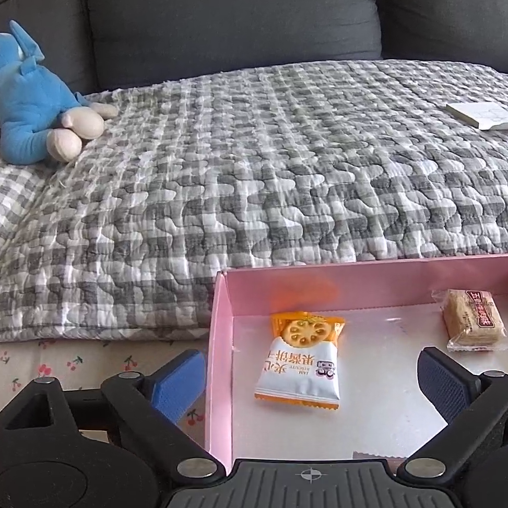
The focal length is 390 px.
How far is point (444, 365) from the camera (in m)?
0.116
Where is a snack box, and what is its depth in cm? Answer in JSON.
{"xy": [388, 308], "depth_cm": 28.4}
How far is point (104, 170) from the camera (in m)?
0.351
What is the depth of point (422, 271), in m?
0.266
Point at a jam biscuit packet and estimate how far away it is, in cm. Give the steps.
Position in the image: (301, 364)
Endpoints: (268, 353), (336, 363)
Apparent size = sqrt((336 - 268)**2 + (363 - 353)**2) = 69 px
Physical size ~ 4.2 cm
Depth = focal length * physical size / apparent size = 390 * 4.2 / 69 = 23.7 cm
